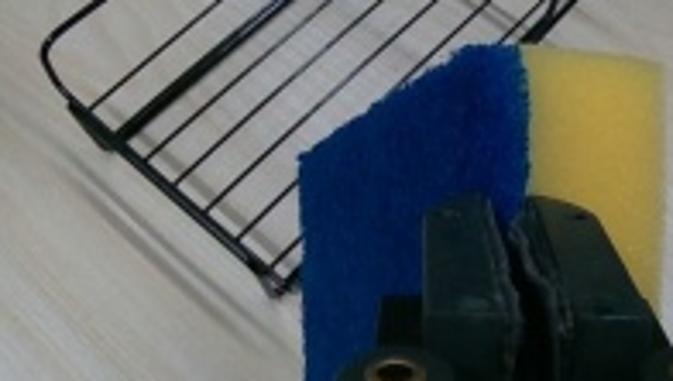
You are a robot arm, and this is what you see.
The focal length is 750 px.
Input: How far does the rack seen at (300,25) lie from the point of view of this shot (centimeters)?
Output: Somewhere near 37.5 cm.
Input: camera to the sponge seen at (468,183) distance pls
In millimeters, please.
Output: The depth is 118 mm.
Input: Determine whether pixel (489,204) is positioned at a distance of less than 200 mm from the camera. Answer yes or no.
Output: Yes
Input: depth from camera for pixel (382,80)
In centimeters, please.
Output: 35.8 cm from the camera.
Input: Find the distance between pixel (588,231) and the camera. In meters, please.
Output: The depth is 0.091 m.
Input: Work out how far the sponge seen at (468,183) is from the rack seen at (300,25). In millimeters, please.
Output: approx 271 mm
